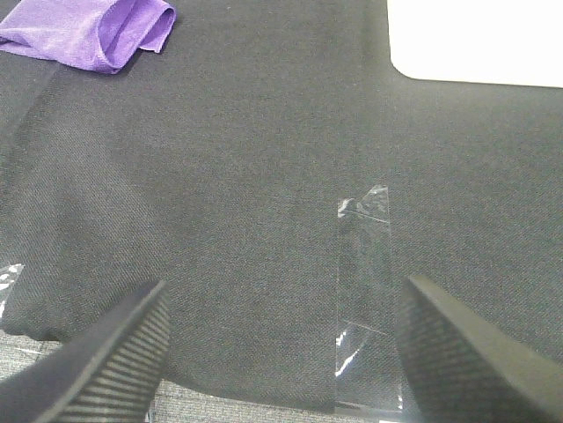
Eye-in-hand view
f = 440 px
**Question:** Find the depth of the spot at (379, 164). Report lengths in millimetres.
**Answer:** Approximately 404 mm.

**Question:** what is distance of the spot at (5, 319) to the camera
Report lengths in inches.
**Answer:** Approximately 13.2 in.

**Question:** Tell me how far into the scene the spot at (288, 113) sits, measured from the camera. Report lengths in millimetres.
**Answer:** Approximately 441 mm.

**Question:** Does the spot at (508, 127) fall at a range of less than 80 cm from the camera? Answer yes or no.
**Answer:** Yes.

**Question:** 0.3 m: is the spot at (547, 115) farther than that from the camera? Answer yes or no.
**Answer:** Yes.

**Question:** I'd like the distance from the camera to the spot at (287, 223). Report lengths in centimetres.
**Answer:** Approximately 37.3 cm.

